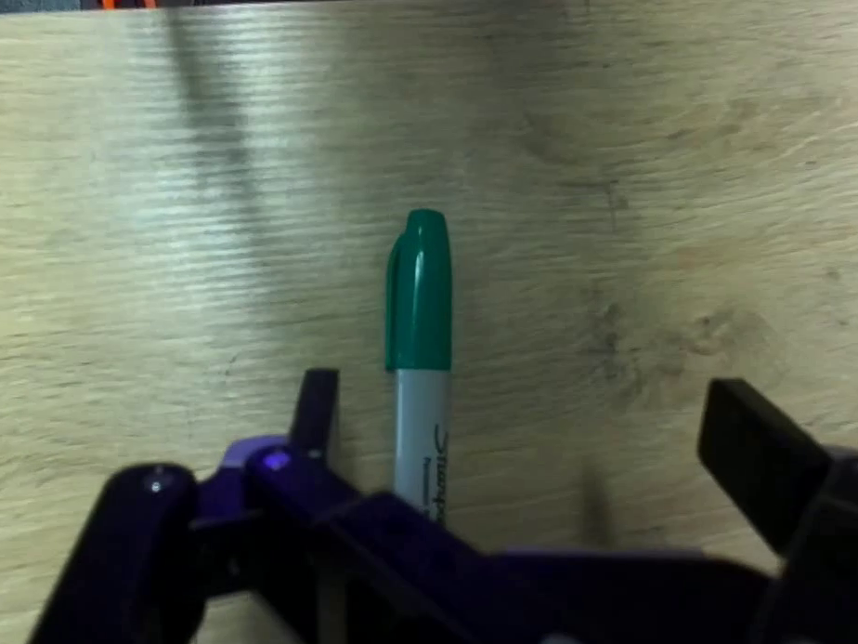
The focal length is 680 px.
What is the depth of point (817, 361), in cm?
24.5
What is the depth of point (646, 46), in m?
0.250
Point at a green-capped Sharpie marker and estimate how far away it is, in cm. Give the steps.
Position in the image: (422, 266)
Opposite edges: (385, 366), (450, 366)
Span in pixels = 450 - 385 = 65 px
Real span ≈ 2.2 cm
Depth = focal length * real span / span in pixels = 680 * 2.2 / 65 = 23.0 cm
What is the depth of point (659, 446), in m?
0.236
